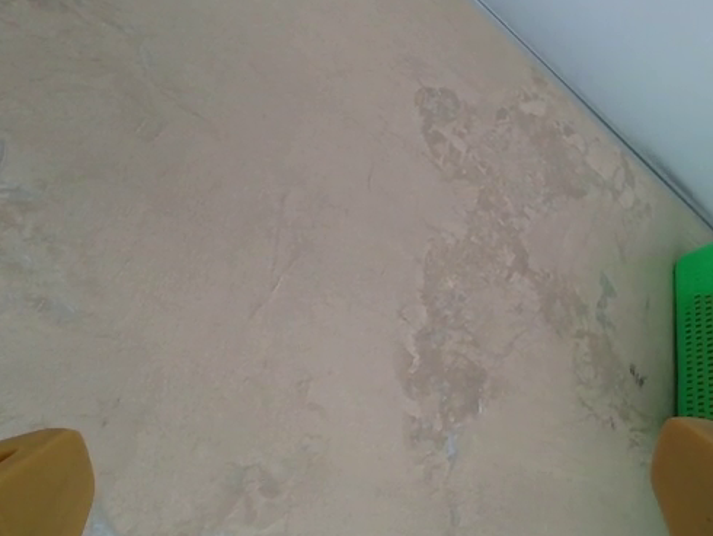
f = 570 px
As seen in the photo, which lies farther from the camera: pixel (12,504) or pixel (137,488)? Return JSON. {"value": "pixel (137,488)"}
Which is farther away in this picture, pixel (341,210) or pixel (60,54)? Return JSON. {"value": "pixel (341,210)"}
Work out which of pixel (92,50) and pixel (448,382) is closer to the camera. Return JSON. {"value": "pixel (92,50)"}
Give me the depth of pixel (101,318). Answer in mm. Return JSON. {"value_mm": 271}
